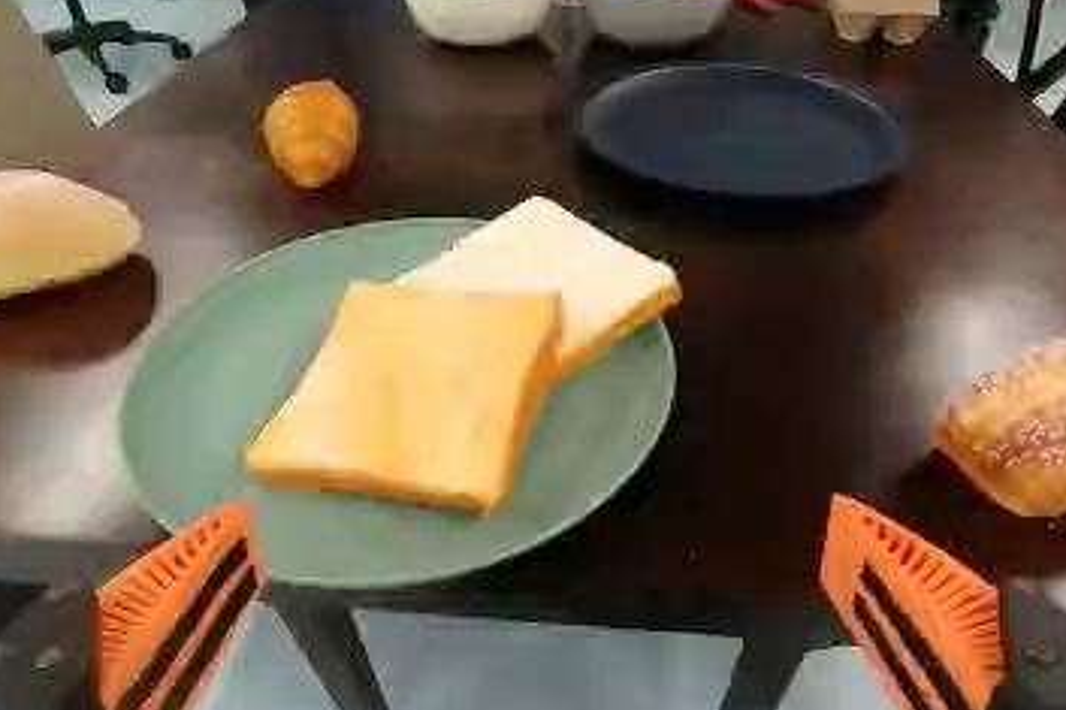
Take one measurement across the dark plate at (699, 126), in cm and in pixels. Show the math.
True size ≈ 24.1 cm
Edges: (581, 116), (906, 146)
Size in the image = sqrt((906 - 581)^2 + (146 - 116)^2) = 326 px
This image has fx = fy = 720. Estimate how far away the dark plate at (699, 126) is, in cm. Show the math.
Depth = focal length * true size / size in the image = 720 * 24.1 / 326 = 53.2 cm
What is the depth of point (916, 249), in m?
0.438
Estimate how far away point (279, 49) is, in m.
0.734
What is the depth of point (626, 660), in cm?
94.0
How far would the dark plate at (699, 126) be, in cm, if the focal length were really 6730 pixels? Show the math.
Depth = focal length * true size / size in the image = 6730 * 24.1 / 326 = 497.5 cm
